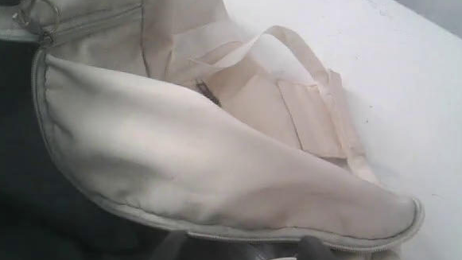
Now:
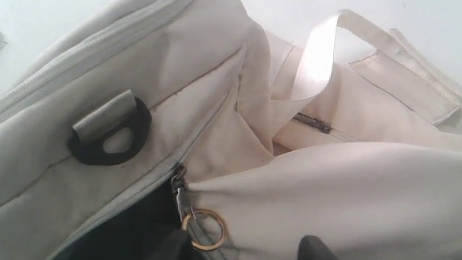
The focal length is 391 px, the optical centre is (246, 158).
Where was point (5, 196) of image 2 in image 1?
out of view
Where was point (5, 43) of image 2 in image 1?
out of view
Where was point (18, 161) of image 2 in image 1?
out of view
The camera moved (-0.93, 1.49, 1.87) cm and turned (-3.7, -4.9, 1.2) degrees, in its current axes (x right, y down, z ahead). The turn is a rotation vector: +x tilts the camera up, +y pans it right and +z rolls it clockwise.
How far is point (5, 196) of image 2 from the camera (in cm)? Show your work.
Same point in image 1: out of view, so can't triangulate
Depth by eye: about 18.6 cm
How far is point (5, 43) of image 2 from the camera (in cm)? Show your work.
Same point in image 1: out of view, so can't triangulate
Depth by eye: about 43.0 cm
